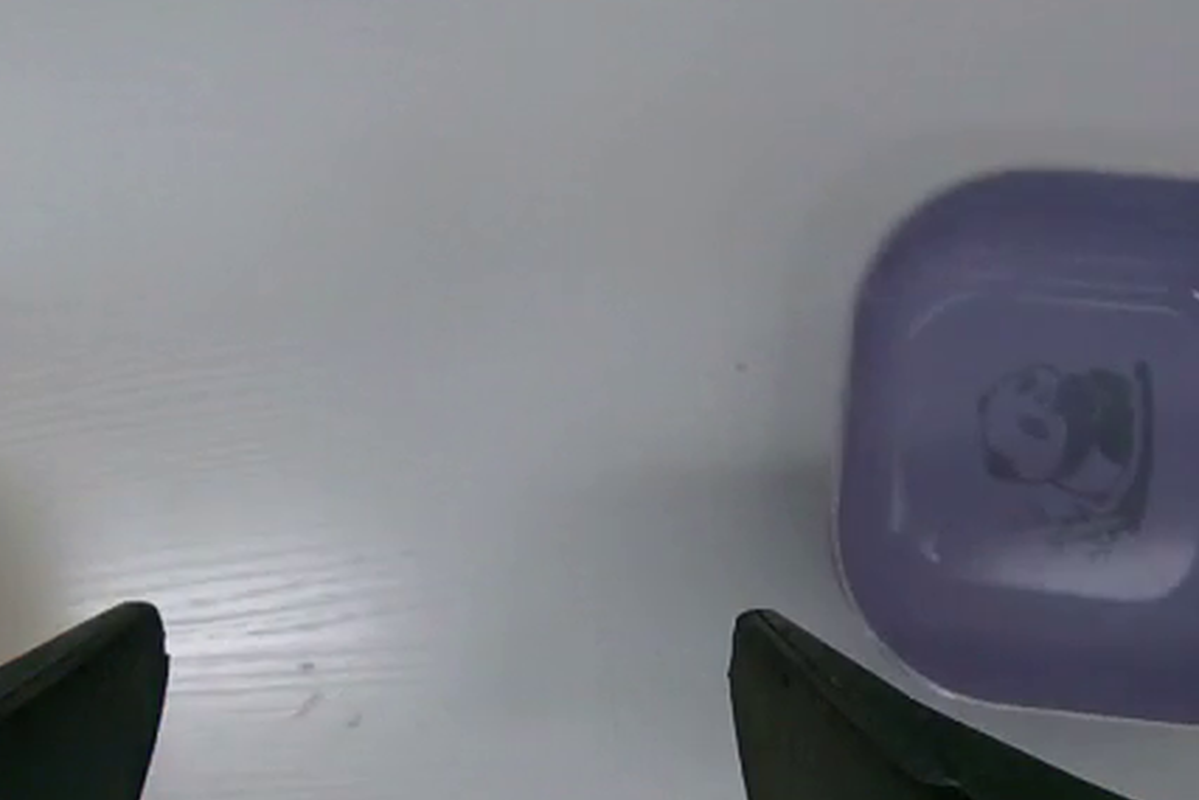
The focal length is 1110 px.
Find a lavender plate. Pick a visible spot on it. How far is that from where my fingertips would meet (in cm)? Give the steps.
Where the fingertips would meet: at (441, 630), depth ≈ 14.9 cm
Lavender plate: at (1099, 495), depth ≈ 31.1 cm
Forward = object depth - fingertip depth = 31.1 - 14.9 = 16.2 cm
Right of the fingertips ≈ 18.1 cm
Down from the fingertips ≈ -1.7 cm
Straight-line distance = √(forward² + right² + down²) = √(16.2² + 18.1² + (-1.7)²) = 24.4 cm
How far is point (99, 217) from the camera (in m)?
0.336
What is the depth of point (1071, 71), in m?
0.317
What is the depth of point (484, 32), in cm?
32.9
